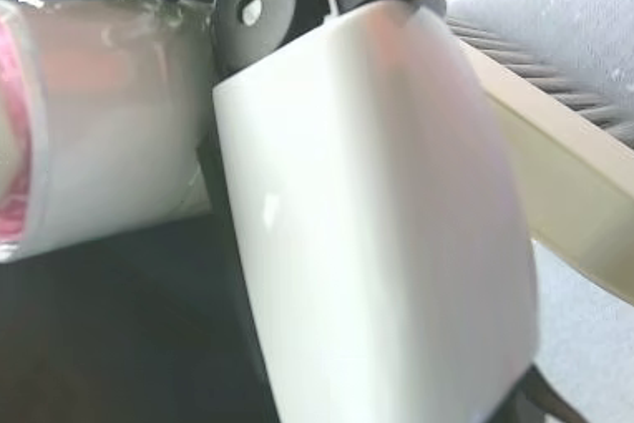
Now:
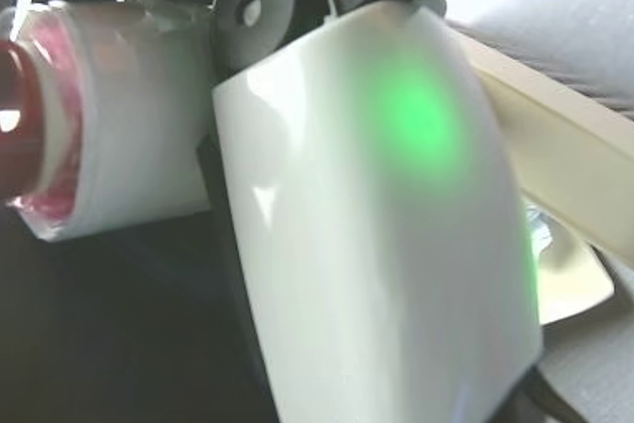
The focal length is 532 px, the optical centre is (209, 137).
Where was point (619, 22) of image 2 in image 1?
[567, 18]
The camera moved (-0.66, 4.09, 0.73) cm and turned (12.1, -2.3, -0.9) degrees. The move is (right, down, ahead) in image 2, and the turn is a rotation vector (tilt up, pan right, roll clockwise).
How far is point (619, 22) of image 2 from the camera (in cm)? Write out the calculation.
Match in image 1: (567, 18)
Lens distortion: too large to triangulate
Depth ≈ 18.7 cm
